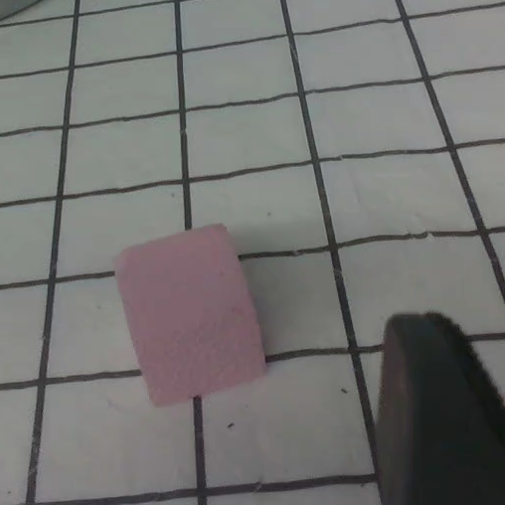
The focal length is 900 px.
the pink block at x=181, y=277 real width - 1.4 inches
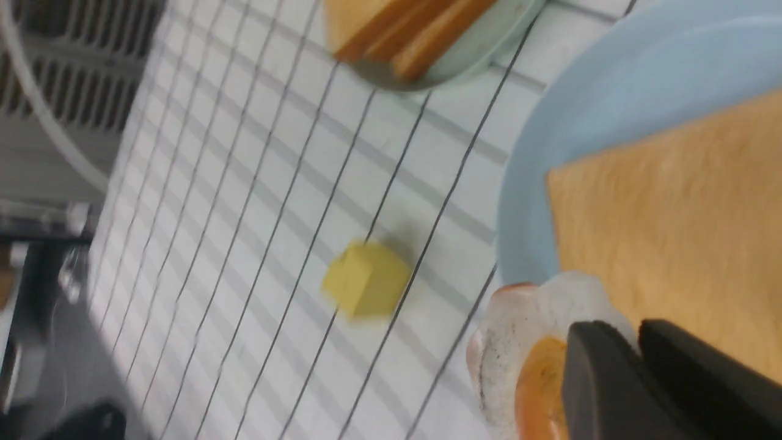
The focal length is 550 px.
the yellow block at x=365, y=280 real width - 1.9 inches
